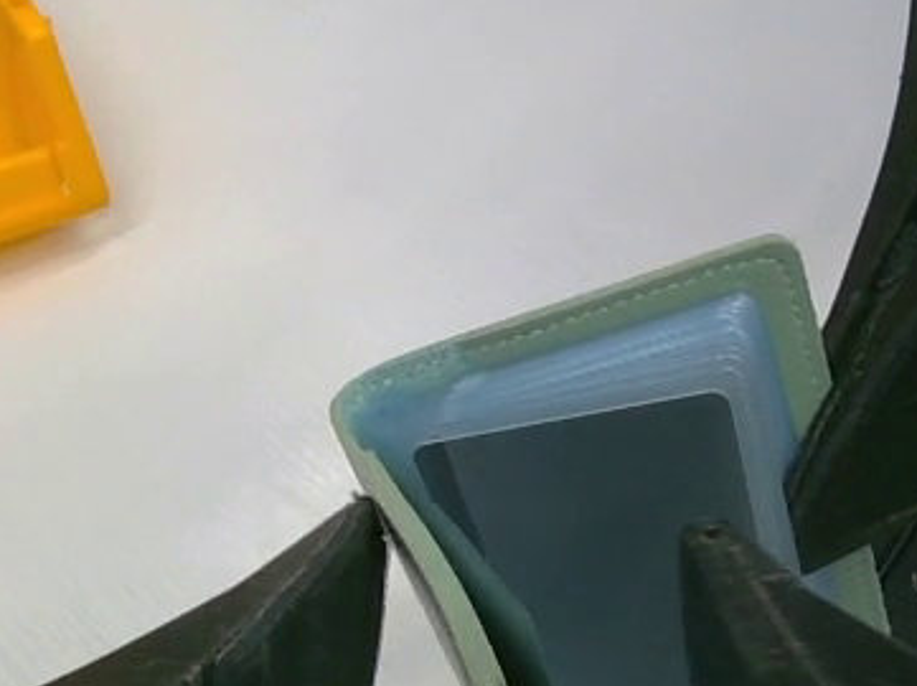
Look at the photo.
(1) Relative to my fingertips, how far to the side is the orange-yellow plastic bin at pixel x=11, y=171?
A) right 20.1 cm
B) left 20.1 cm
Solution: B
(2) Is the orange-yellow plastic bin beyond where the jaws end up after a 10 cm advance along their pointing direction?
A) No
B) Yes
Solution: B
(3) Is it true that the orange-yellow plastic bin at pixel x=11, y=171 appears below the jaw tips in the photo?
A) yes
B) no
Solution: B
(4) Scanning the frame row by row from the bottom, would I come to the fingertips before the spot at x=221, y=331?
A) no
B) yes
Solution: B
